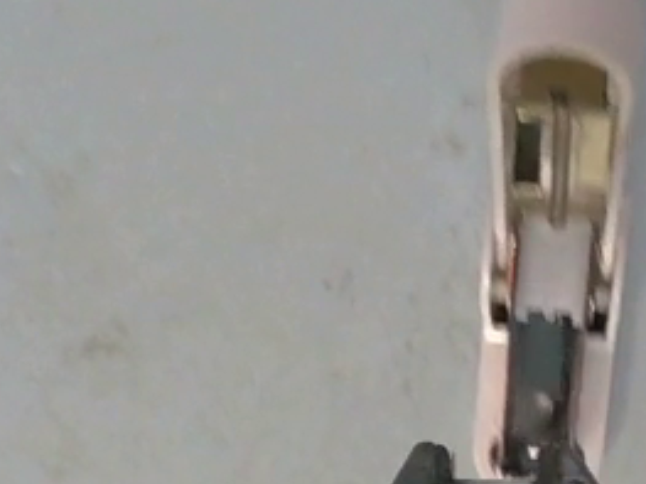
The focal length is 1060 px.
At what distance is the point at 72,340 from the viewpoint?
9.64 inches

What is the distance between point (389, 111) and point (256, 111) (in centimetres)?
2.9

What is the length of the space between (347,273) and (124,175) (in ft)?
0.17

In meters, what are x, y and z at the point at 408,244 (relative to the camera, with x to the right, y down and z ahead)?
(0.019, 0.001, 0.226)

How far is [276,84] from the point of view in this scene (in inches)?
9.15

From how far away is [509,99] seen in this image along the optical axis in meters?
0.17

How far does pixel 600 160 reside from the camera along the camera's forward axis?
6.84 inches

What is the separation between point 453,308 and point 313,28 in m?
0.07

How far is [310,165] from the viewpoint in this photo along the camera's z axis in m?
0.23

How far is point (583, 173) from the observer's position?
0.18 meters

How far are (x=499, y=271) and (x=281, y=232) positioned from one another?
0.05 metres

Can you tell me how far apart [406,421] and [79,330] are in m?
0.07

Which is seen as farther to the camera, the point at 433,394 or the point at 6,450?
the point at 6,450

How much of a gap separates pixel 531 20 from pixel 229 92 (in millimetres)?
89

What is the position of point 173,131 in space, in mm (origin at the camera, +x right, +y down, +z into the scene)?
(-31, -23, 238)

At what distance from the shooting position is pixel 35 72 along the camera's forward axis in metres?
0.25

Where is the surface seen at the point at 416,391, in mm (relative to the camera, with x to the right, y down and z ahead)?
(20, 32, 226)

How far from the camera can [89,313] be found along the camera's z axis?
24.4 centimetres

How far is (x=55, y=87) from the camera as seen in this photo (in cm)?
24.5
